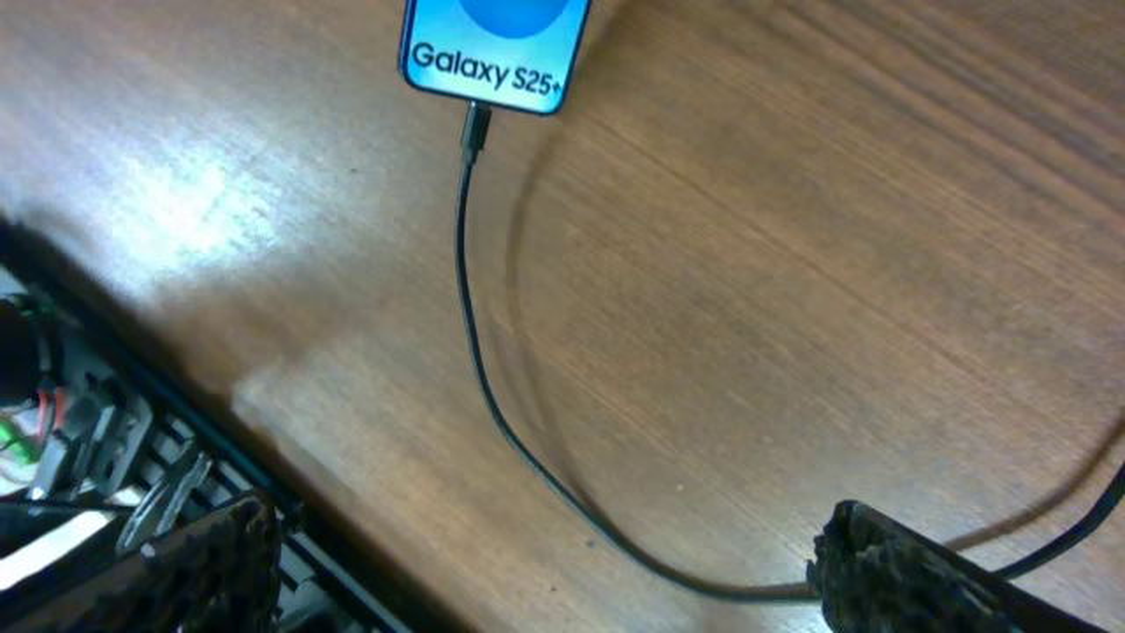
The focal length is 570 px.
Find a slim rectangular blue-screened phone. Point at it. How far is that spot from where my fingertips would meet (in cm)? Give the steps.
Where the fingertips would meet: pixel (556, 525), depth ≈ 9.5 cm
Slim rectangular blue-screened phone: pixel (489, 50), depth ≈ 22.1 cm
Ahead = object depth - fingertip depth = 22.1 - 9.5 = 12.6 cm
Right of the fingertips ≈ -2.6 cm
Down from the fingertips ≈ -13.8 cm
Total distance = √(ahead² + right² + down²) = √(12.6² + (-2.6)² + (-13.8)²) = 18.9 cm
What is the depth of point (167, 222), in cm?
33.8
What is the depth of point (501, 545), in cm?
28.9
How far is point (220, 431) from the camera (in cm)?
32.9
